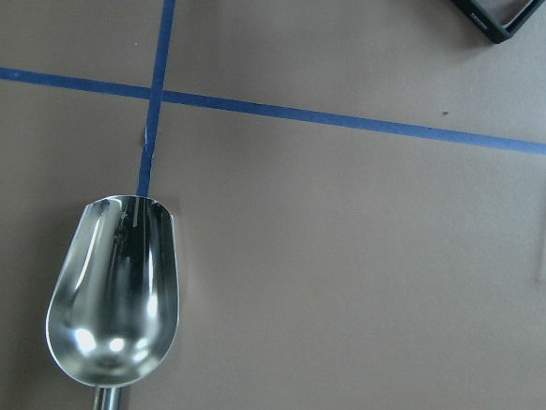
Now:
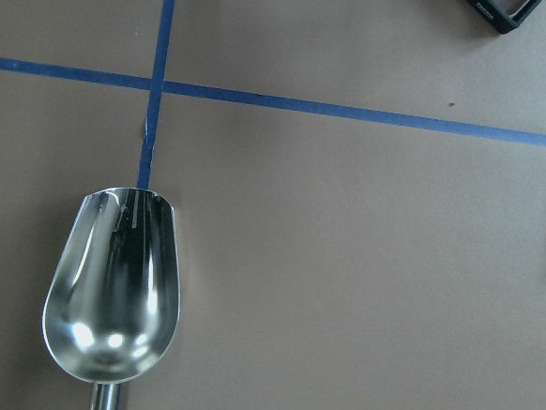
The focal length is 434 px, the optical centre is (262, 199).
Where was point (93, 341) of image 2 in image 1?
[95, 346]
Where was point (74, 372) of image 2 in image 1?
[77, 376]
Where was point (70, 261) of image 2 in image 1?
[72, 268]
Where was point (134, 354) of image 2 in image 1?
[135, 357]
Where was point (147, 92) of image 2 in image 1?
[147, 101]
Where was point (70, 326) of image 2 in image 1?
[73, 332]
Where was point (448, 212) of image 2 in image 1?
[441, 218]
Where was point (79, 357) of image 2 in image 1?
[81, 362]
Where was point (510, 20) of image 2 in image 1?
[503, 30]
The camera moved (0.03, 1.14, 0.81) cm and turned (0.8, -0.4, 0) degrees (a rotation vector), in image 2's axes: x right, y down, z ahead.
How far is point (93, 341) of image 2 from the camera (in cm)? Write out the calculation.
In image 1: (95, 346)
Lens distortion: small
With the camera's turn undone = (95, 346) rotated by (-0.8, 0.4, 0) degrees = (98, 352)
Shift in y = 352 - 341 = 11 px
Pixels from centre = 352 - 199 = 153 px
Depth = (focal length * move down - pixels from centre * move ahead) / shift = (434 * 1.14 - 153 * 0.81) / 11 = (494.76 - 123.93) / 11 = 370.83 / 11 = 33.7 cm
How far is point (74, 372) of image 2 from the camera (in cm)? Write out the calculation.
In image 1: (77, 376)
Lens distortion: small
With the camera's turn undone = (77, 376) rotated by (-0.8, 0.4, 0) degrees = (80, 383)
Shift in y = 383 - 372 = 11 px
Pixels from centre = 383 - 199 = 184 px
Depth = (focal length * move down - pixels from centre * move ahead) / shift = (434 * 1.14 - 184 * 0.81) / 11 = (494.76 - 149.04) / 11 = 345.72 / 11 = 31.4 cm
